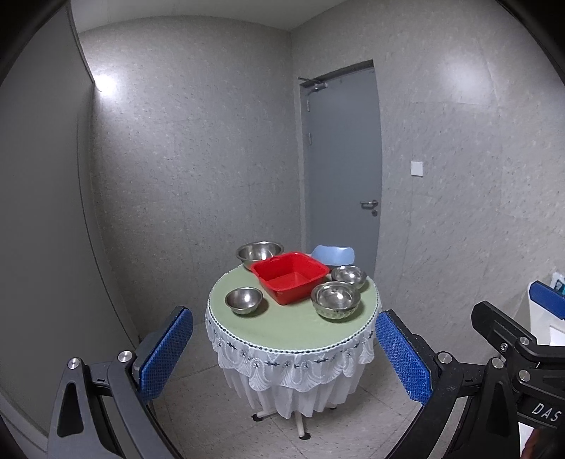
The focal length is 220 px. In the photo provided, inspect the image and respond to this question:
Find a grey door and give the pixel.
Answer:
(340, 169)

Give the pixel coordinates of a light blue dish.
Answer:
(333, 255)

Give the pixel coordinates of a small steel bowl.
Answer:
(243,300)

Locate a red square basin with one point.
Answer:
(289,277)

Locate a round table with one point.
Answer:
(293, 329)

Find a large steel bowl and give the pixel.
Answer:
(260, 251)

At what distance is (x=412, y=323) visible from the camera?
1.459 meters
